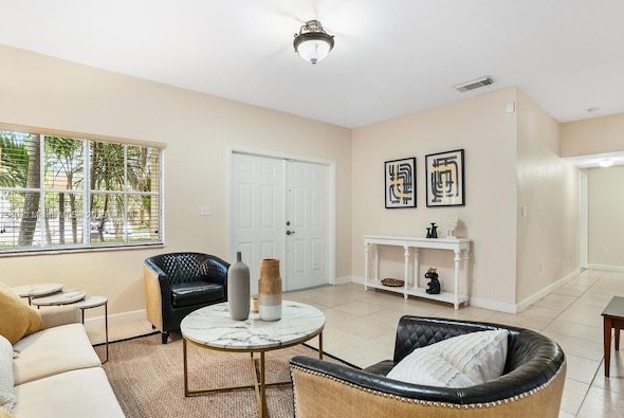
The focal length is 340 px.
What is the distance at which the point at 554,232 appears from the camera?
5108 millimetres

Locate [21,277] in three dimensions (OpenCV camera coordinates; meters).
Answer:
(-2.60, 0.62, 3.00)

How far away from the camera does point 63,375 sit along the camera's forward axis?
1497 millimetres

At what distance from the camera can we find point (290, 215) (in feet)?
16.5

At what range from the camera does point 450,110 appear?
449 cm

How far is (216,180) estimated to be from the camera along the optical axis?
13.7 feet

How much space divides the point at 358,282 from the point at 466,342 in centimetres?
457

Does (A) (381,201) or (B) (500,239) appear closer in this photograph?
(B) (500,239)

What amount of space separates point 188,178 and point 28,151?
146cm

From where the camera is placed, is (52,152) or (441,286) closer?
(52,152)

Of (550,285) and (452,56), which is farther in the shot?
(550,285)

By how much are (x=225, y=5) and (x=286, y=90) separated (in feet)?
5.38

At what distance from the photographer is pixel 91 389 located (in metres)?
1.37

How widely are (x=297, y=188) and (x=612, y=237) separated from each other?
6.41 metres

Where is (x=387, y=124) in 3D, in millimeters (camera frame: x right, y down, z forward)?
(1167, -1304, 5267)

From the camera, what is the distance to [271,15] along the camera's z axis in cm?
254

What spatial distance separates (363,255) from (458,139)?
2329 millimetres

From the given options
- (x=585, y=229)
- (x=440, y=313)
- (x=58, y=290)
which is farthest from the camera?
(x=585, y=229)

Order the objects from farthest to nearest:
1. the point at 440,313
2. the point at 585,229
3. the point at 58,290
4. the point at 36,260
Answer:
1. the point at 585,229
2. the point at 440,313
3. the point at 36,260
4. the point at 58,290

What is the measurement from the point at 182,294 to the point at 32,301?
3.42ft

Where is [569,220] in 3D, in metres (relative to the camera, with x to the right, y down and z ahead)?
(4.49, 0.21, 5.93)

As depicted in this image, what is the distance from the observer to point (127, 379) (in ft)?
7.50

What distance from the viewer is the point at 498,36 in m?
2.83
